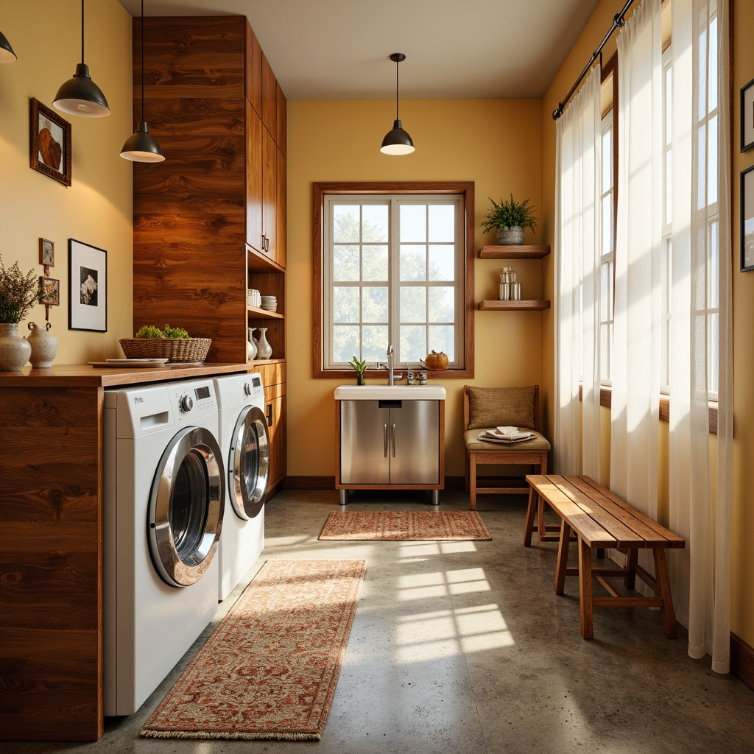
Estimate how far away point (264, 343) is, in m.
4.434
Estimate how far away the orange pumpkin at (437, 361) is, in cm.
487.1
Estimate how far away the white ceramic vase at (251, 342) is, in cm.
415.2
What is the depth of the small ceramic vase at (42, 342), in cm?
212.7
